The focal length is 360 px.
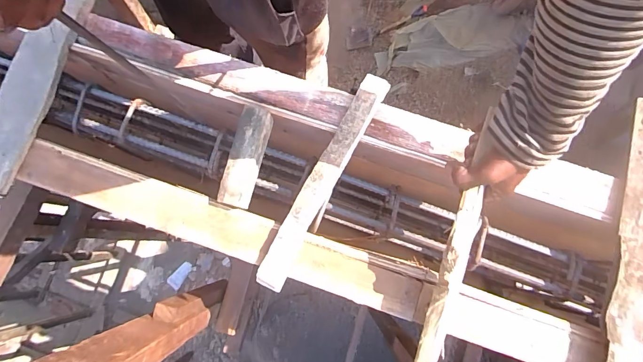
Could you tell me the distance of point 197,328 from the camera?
746 mm

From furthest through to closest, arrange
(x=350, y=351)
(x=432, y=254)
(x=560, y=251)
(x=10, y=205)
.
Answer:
(x=350, y=351), (x=10, y=205), (x=432, y=254), (x=560, y=251)

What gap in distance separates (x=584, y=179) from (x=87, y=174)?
2.413 ft

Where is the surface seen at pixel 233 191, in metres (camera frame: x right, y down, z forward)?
(-0.126, 0.014, 0.521)

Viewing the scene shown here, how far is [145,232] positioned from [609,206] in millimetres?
1576

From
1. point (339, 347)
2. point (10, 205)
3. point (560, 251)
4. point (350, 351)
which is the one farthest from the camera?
point (339, 347)

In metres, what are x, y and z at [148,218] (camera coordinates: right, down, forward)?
(-0.255, 0.056, 0.537)

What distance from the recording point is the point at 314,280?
523 mm

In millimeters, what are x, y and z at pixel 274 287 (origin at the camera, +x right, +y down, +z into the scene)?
(-65, 148, 505)

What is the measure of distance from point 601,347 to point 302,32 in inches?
24.01

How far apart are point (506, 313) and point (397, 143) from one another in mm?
284

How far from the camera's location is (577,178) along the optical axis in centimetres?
53.8

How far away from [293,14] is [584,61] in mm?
372

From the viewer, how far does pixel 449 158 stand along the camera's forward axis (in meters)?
0.532

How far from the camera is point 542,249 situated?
21.59 inches

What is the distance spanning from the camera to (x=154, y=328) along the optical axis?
0.582 metres

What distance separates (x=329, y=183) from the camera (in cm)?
52.7

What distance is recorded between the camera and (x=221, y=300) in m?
0.888

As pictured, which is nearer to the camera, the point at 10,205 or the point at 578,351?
the point at 578,351

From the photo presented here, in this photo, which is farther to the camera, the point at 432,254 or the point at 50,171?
the point at 432,254

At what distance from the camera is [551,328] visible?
1.640ft

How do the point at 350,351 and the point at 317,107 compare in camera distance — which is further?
the point at 350,351

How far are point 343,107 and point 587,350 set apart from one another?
47.4cm
